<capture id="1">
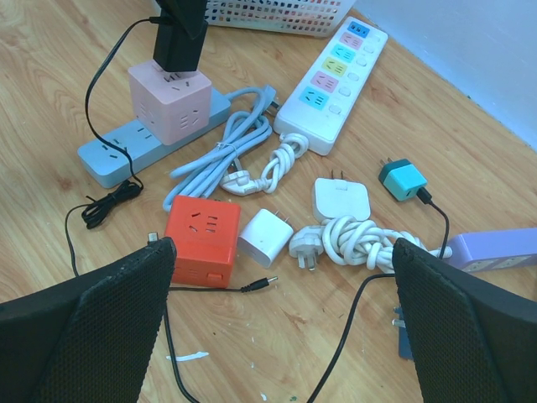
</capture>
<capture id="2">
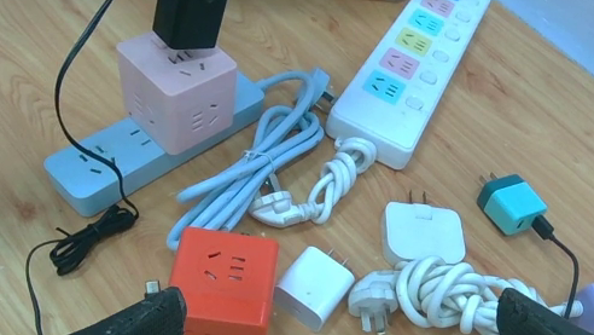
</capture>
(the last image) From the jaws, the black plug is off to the left as seen in the photo.
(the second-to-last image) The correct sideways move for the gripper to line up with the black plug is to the left.
